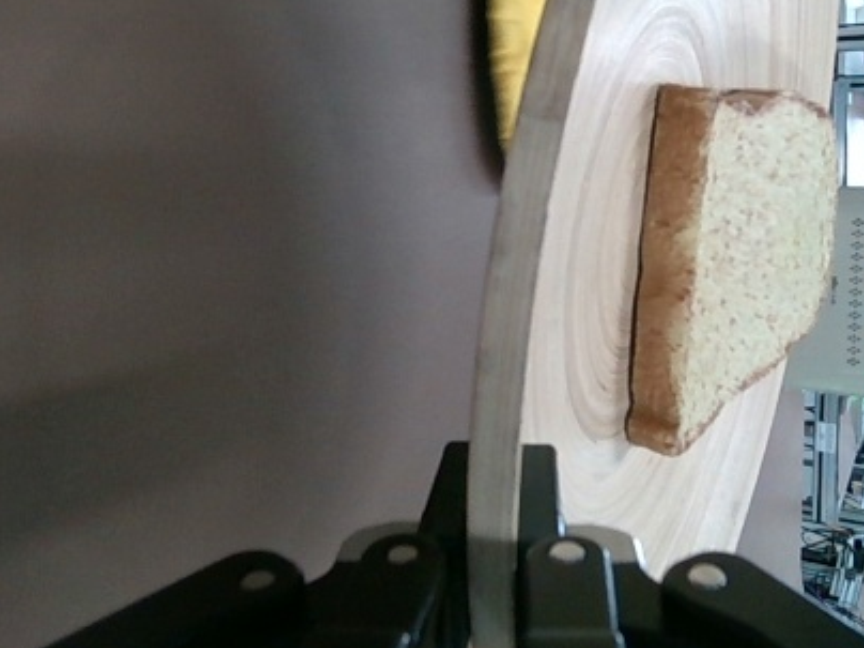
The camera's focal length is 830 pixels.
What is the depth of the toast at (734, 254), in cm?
25.4
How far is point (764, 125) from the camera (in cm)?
25.6
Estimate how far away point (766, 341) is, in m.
0.286
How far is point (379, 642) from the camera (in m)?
0.091
